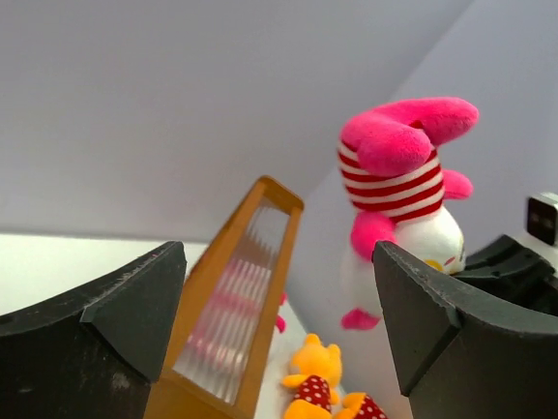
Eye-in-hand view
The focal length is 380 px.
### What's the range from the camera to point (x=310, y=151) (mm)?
~935 mm.

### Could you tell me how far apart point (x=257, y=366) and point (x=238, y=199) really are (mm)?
~576 mm.

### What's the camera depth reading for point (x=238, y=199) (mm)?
~923 mm.

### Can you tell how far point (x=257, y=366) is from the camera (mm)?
~382 mm.

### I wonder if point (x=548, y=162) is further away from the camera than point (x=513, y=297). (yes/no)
Yes.

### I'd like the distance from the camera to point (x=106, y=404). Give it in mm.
~94 mm.

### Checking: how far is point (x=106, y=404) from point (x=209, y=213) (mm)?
~823 mm.

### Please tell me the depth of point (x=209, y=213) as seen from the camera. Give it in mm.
~906 mm.

